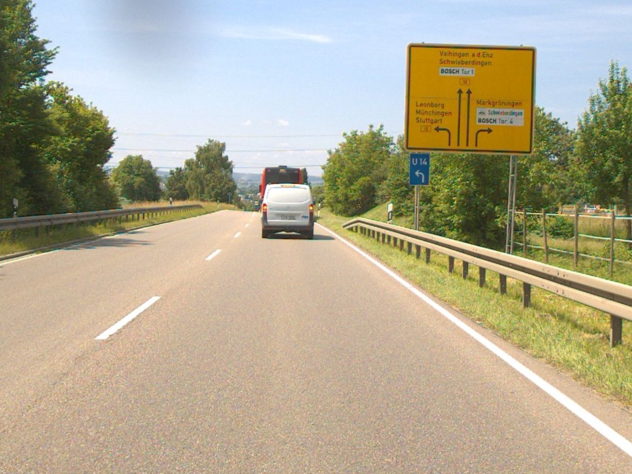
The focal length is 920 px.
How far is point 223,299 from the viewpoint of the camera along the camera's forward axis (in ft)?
43.8

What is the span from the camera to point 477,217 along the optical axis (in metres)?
36.3

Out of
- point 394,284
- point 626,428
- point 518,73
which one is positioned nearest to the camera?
point 626,428

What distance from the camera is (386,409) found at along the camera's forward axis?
668cm

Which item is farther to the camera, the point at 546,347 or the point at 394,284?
the point at 394,284

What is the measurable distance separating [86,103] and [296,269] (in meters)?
32.1

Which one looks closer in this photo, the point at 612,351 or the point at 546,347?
the point at 612,351

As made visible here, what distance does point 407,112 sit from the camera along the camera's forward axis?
87.9 feet

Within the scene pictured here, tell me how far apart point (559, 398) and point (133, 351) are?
414 cm

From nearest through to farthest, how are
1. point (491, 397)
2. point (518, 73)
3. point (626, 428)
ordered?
point (626, 428), point (491, 397), point (518, 73)

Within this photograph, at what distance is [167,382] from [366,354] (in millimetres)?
2247

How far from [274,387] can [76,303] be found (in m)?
6.18

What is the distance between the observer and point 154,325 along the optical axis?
10694 mm

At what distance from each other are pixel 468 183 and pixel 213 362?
26.9 metres

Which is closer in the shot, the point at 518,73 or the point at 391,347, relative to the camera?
the point at 391,347

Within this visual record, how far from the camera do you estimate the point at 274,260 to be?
2136 centimetres

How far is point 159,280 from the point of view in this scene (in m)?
16.2

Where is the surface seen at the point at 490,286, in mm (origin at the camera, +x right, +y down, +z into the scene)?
(2807, 752, 14842)

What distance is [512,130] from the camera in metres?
26.7

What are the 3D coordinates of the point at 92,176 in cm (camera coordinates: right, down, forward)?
(-1196, -310, 4902)

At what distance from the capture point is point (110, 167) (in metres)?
54.0

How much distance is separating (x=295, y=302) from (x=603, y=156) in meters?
19.6

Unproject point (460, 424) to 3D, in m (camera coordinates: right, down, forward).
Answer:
(0.99, 1.22, 6.34)
